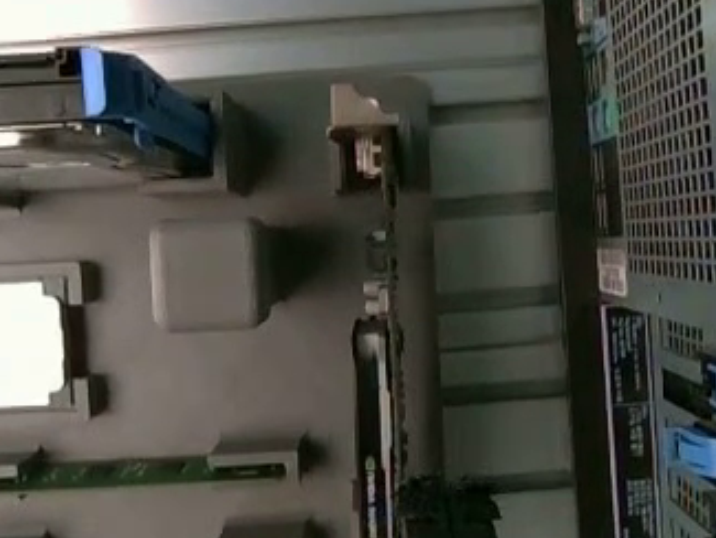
Give me the direct distance from the spot at (93, 148) to the spot at (388, 439).
A) 0.072 metres
B) 0.132 metres
B
quick check: the spot at (111, 115) or the spot at (388, 439) closer to cam?
A) the spot at (388, 439)
B) the spot at (111, 115)
B
For this image, is the camera closer to the spot at (23, 490) or not, when compared with the spot at (93, 148)?
A) Yes
B) No
B
Let me know whether the spot at (584, 495) is farther from the camera than 0.8 metres.
A) Yes
B) No
B
If I'm looking through this camera, how far away is the spot at (463, 285)?
A) 0.368 metres
B) 0.659 metres
A
Please tell me the depth of the spot at (562, 197) as seen from the camera.
A) 0.579 metres
B) 0.959 metres
C) 0.350 metres
C
Could you work out the distance between the spot at (463, 285) and the spot at (111, 115)?
A) 0.670 metres
B) 0.195 metres
C) 0.361 metres
D) 1.244 metres
B
